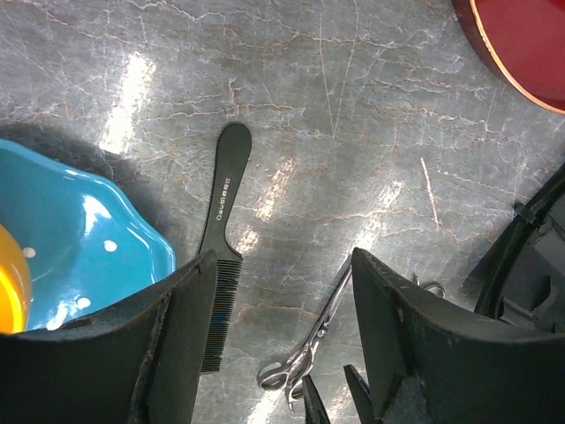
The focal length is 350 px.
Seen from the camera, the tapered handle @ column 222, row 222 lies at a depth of 0.237m.
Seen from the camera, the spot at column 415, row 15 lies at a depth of 0.218m.
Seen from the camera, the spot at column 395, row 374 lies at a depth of 0.089m.
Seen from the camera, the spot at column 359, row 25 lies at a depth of 0.212m.
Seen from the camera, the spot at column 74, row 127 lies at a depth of 0.194m.
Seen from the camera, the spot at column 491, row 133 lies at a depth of 0.268m.
